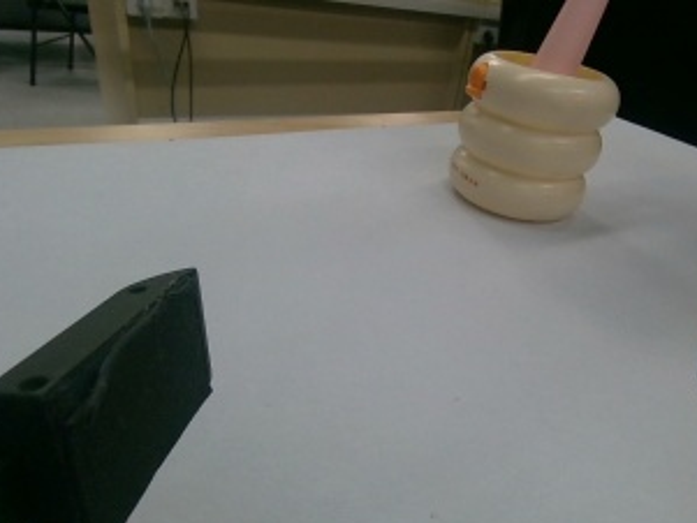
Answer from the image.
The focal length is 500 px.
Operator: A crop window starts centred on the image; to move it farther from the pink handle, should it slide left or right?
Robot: left
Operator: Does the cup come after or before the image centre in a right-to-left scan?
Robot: before
